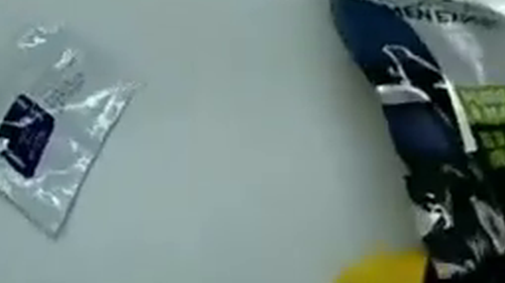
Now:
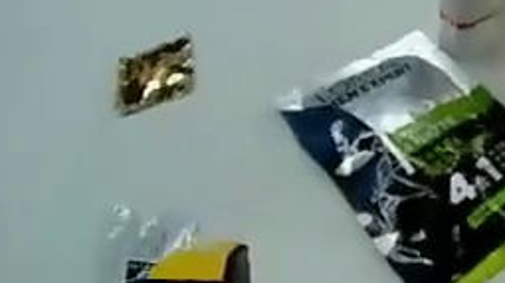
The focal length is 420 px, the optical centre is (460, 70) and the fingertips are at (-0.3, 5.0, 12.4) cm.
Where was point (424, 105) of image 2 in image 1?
[503, 74]
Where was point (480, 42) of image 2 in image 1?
out of view
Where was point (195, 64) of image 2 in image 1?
out of view
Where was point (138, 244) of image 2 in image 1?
[45, 77]
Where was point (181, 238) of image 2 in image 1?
[107, 94]
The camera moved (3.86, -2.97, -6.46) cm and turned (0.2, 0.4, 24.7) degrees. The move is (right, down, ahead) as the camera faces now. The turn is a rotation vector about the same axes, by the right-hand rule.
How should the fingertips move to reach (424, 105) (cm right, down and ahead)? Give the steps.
In image 1: (503, 74)
Lens distortion: small
With the camera's turn undone = (503, 74) rotated by (-0.2, -0.4, -24.7) degrees = (498, 58)
Shift in x = 498 - 424 = 74 px
Pixels from centre = 498 - 460 = 38 px
Depth = (focal length × move right - pixels from centre × move ahead) / shift = (420 × 3.86 - 38 × (-6.46)) / 74 = (1621.2 - (-245.48)) / 74 = 1866.68 / 74 = 25.2 cm
Right of the camera = (x - centre x) × depth / focal length = (424 - 460) × 25.2 / 420 = -2.2 cm
Down from the camera = (y - centre y) × depth / focal length = (105 - 70) × 25.2 / 420 = 2.1 cm
From the fingertips = (right, down, depth) - fingertips = (-2.2, 2.1, 25.2) - (-0.3, 5.0, 12.4) = (-1.9, -2.9, 12.8) cm
Between the fingers? no
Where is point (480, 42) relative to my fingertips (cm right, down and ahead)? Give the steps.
In image 1: out of view, so can't triangulate
Depth by eye ≈ 28.7 cm
Right of the camera = (x - centre x) × depth / focal length = (480 - 460) × 28.7 / 420 = 1.4 cm
Down from the camera = (y - centre y) × depth / focal length = (42 - 70) × 28.7 / 420 = -1.9 cm
From the fingertips = (right, down, depth) - fingertips = (1.4, -1.9, 28.7) - (-0.3, 5.0, 12.4) = (1.7, -6.9, 16.3) cm
Between the fingers? no
